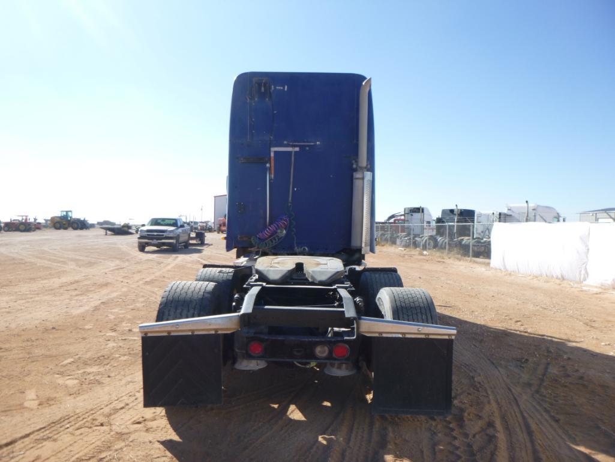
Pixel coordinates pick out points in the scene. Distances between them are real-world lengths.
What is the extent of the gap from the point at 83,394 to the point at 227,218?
2.80m

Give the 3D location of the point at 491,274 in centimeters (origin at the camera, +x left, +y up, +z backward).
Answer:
(-734, -175, -1664)

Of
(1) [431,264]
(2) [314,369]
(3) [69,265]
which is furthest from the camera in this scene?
(1) [431,264]

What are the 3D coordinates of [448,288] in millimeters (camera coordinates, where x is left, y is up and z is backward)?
(-4162, -1700, -12289)

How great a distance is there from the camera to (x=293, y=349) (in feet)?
11.2

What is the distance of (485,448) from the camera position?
3.31 metres

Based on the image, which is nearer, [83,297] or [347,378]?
[347,378]

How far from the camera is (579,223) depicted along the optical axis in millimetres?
13648

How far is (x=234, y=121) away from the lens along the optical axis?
5836mm

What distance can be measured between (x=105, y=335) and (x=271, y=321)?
4.06 meters

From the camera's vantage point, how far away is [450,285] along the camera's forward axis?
43.1 feet

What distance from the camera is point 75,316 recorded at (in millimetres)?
7500

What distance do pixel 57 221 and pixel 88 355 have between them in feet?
194

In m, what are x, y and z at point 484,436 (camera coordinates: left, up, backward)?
(-1.49, -1.72, -3.50)

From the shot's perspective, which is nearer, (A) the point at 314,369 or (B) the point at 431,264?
(A) the point at 314,369

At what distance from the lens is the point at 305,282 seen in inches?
168

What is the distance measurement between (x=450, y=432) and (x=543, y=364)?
2679 millimetres

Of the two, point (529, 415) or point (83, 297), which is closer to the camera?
point (529, 415)

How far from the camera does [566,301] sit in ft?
34.8

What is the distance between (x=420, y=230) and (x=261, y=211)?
26004mm

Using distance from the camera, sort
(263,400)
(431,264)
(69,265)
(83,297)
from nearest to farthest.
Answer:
(263,400) → (83,297) → (69,265) → (431,264)

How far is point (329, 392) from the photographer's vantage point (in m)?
4.36

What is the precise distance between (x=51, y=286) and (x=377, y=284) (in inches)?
375
